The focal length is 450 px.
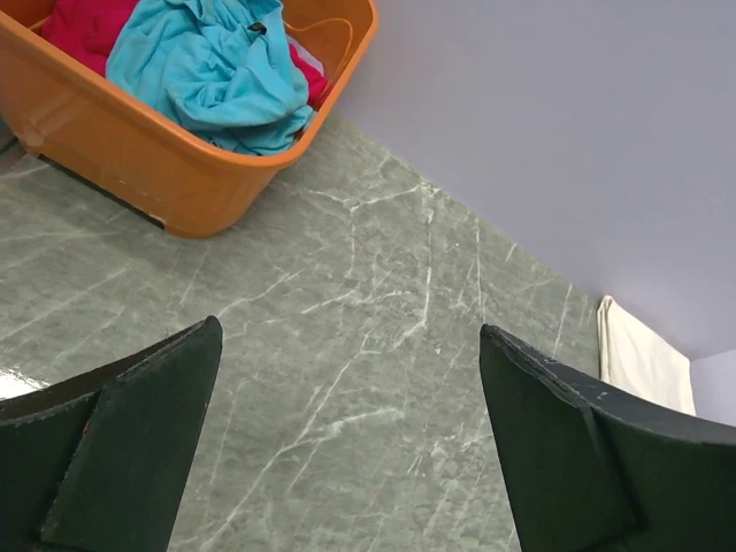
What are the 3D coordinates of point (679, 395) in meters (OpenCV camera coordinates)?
(0.595, 0.221, 0.847)

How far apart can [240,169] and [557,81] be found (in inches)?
17.98

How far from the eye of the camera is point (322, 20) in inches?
23.27

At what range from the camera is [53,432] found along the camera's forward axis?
71 millimetres

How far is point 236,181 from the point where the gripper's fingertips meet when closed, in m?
0.262

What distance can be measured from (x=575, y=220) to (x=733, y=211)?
0.706 feet

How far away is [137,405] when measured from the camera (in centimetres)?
9.7

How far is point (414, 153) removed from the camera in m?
0.719

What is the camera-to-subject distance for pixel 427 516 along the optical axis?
487mm

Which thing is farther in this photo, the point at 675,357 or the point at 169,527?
the point at 675,357

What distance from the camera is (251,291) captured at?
0.488 m

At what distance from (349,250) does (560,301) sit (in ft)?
1.430

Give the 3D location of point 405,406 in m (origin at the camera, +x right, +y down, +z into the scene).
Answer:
(0.046, 0.151, 0.533)

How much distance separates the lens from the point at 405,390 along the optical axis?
1.780ft

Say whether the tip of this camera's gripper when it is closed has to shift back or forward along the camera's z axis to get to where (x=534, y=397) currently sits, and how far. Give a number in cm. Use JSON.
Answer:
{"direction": "back", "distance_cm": 4.9}

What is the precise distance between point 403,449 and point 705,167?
569 millimetres

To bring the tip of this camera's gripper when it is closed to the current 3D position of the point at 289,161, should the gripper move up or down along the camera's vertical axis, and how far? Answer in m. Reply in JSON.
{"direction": "up", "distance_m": 0.114}

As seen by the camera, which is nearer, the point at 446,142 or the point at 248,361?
the point at 248,361

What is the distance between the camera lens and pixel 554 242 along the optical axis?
2.596 ft

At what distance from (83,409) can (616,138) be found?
2.329ft

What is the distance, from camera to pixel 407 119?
676 mm

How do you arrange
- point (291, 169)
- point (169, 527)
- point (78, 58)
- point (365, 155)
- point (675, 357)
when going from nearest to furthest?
point (169, 527), point (78, 58), point (291, 169), point (365, 155), point (675, 357)

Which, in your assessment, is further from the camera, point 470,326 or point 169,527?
point 470,326

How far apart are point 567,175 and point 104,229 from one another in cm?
62.5

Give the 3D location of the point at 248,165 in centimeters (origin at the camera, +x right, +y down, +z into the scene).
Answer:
(-8.9, -8.7, 34.2)

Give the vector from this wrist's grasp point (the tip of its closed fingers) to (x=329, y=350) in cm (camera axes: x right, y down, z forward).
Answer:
(-3.6, 6.3, 36.1)

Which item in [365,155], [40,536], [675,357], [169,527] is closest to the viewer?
[40,536]
